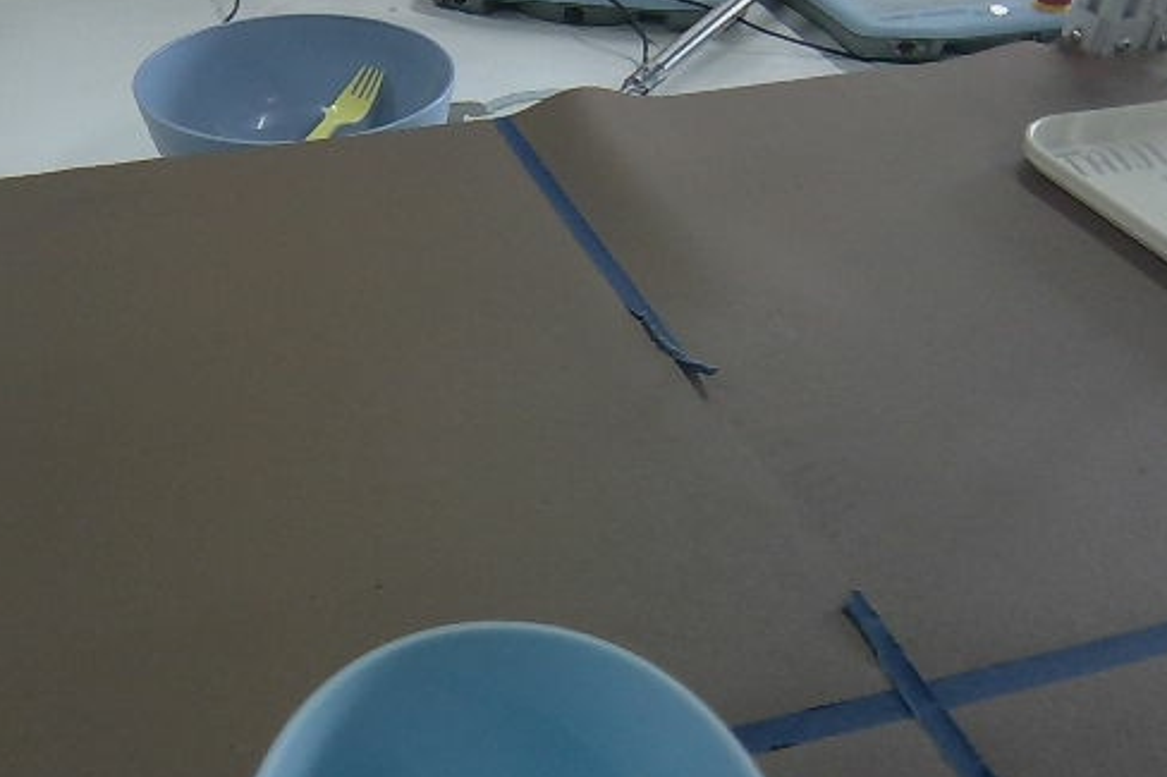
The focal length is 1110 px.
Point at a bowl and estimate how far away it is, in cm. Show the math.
Location: (242, 82)
Edges: (135, 97), (450, 58)
Size in the image = √((450 - 135)² + (97 - 58)²) = 317 px
Actual size ≈ 19.7 cm
Depth = focal length × actual size / size in the image = 1110 × 19.7 / 317 = 69.0 cm
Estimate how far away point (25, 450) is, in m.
0.407
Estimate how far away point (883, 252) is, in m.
0.507
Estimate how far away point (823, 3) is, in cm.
95.3
